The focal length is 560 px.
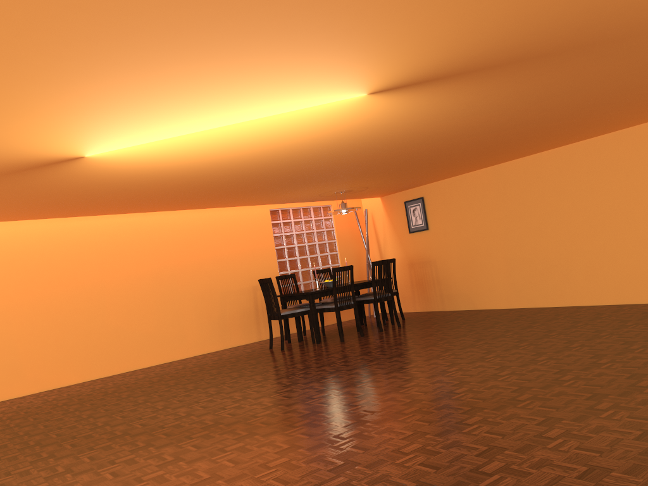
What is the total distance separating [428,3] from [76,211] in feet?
14.5

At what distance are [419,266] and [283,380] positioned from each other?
3857mm

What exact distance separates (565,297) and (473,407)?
12.3 feet

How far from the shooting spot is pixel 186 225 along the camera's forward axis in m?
6.89

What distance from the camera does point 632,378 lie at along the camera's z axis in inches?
116

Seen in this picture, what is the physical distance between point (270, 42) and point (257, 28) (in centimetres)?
14

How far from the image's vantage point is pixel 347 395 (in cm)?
357

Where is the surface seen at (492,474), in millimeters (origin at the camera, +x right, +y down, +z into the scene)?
(603, 832, 2013)

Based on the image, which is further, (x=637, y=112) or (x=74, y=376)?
(x=74, y=376)

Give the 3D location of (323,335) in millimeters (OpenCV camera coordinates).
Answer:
(-4, 1126, 6814)

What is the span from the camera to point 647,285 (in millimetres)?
5446

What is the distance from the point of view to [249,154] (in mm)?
4079

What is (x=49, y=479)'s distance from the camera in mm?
2748

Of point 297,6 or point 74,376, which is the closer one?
point 297,6

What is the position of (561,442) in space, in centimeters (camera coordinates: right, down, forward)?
(94, 79, 222)

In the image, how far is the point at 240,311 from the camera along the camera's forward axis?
23.6ft

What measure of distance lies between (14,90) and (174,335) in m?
4.73

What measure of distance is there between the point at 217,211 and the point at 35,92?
4875 mm

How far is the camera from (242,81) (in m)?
2.54

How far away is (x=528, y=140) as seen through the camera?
5276 mm

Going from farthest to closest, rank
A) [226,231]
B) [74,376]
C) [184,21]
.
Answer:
[226,231], [74,376], [184,21]

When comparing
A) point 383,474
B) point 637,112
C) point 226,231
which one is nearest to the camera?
point 383,474

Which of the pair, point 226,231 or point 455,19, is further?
point 226,231
